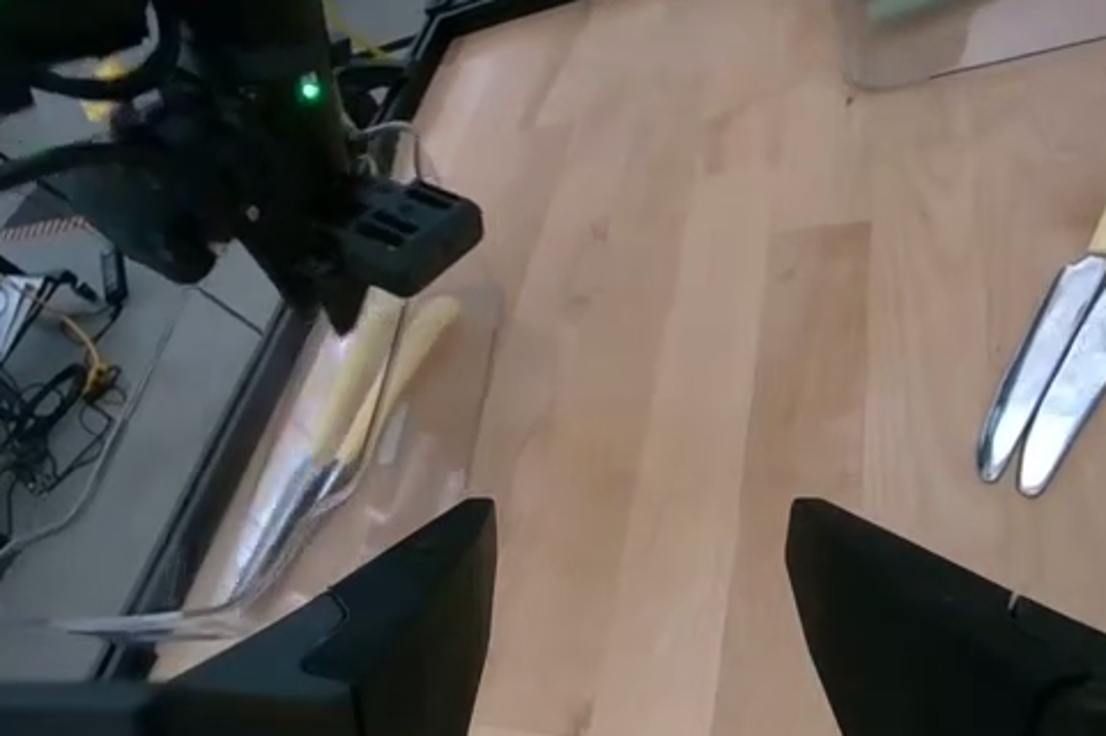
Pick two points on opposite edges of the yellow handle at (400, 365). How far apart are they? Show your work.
Physical size ≈ 11.5 cm
Endpoints: (338, 458), (447, 298)
Apparent size = √((447 − 338)² + (458 − 298)²) = 194 px
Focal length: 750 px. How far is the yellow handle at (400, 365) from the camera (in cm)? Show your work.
Depth = focal length × physical size ÷ apparent size = 750 × 11.5 ÷ 194 = 44.5 cm
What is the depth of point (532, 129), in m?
0.525
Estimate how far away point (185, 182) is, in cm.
26.9
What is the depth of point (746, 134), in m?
0.431
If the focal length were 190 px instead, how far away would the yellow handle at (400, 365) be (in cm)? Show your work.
Depth = focal length × physical size ÷ apparent size = 190 × 11.5 ÷ 194 = 11.3 cm
